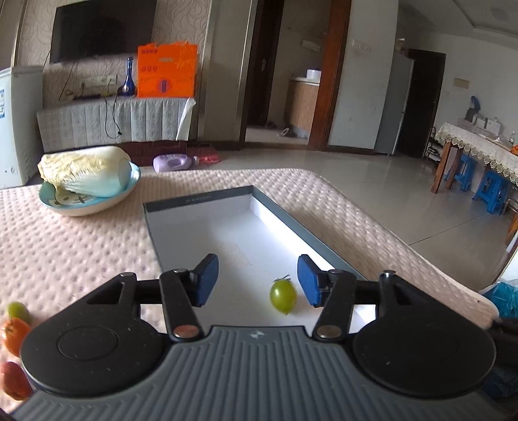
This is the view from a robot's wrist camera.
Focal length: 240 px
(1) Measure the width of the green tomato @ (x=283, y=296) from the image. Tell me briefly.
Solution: The green tomato @ (x=283, y=296) is roughly 27 millimetres across.
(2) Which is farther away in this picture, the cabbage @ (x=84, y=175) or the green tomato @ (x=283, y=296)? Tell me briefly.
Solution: Depth comparison of the cabbage @ (x=84, y=175) and the green tomato @ (x=283, y=296): the farther is the cabbage.
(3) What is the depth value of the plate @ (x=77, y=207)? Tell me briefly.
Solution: The distance from the camera to the plate @ (x=77, y=207) is 286 millimetres.
